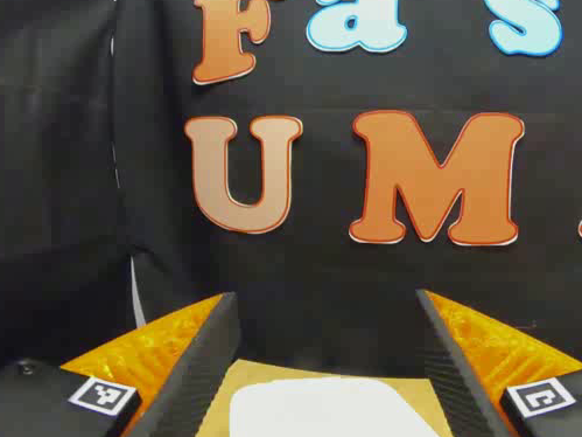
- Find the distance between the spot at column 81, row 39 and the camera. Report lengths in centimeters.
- Around 78.3 centimeters
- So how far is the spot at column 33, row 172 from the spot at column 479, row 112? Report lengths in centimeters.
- Around 95.1 centimeters
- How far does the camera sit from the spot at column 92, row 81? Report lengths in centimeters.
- Around 84.6 centimeters
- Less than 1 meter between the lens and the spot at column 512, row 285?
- Yes
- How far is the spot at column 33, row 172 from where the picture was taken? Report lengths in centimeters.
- Around 66.9 centimeters
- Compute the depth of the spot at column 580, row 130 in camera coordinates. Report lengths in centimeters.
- Around 57.1 centimeters
